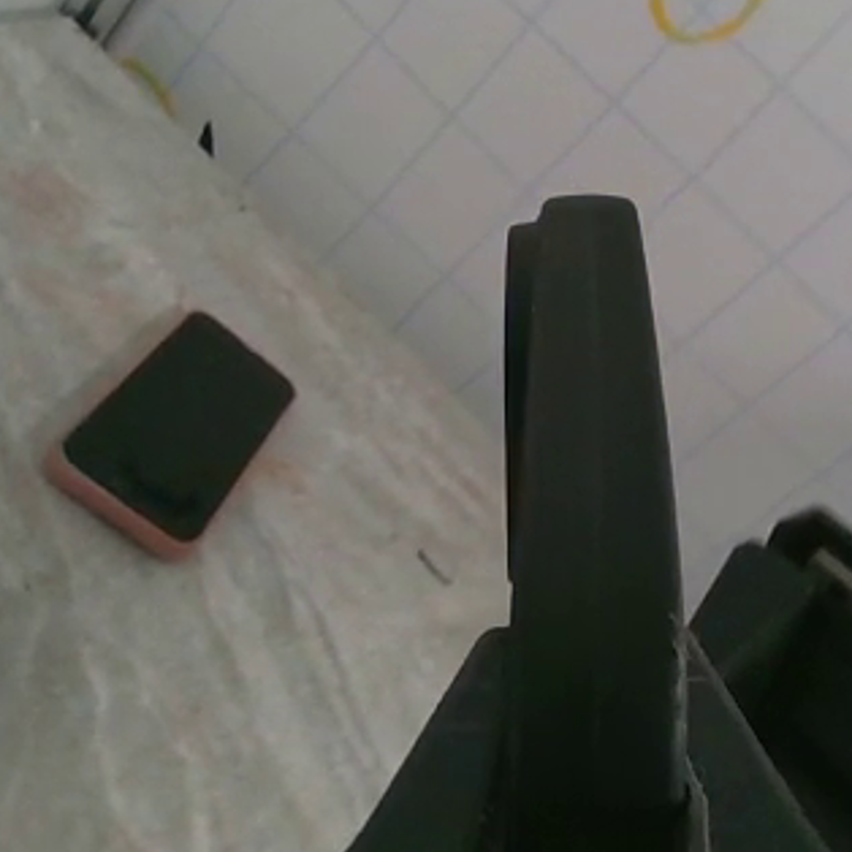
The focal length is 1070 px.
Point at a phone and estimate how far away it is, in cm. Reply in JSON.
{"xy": [166, 446], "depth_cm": 47.7}
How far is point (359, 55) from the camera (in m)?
0.715
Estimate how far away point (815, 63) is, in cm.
65.6
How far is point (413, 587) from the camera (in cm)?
55.2
